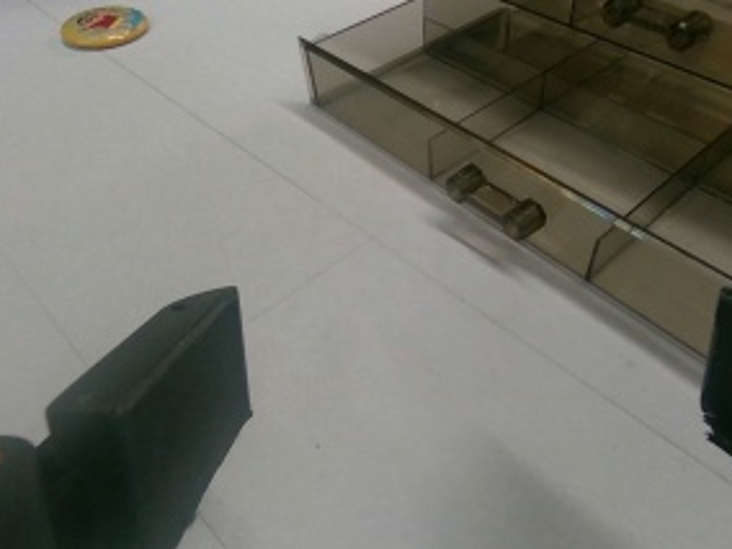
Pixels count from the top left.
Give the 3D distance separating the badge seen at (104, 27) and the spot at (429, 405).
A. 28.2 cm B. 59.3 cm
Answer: A.
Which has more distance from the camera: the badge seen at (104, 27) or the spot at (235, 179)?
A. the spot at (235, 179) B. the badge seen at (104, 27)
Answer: B.
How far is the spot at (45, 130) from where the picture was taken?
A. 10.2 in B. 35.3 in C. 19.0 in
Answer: A.
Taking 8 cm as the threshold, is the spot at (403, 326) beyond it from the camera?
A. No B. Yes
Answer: B.
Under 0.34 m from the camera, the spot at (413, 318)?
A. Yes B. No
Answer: A.
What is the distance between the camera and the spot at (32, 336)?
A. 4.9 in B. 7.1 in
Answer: B.
